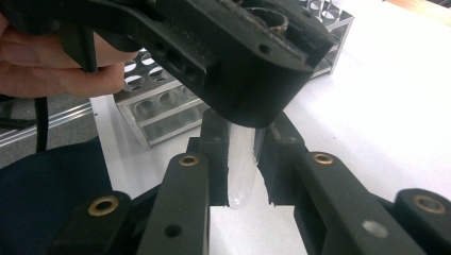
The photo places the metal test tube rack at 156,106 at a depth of 0.215 m.
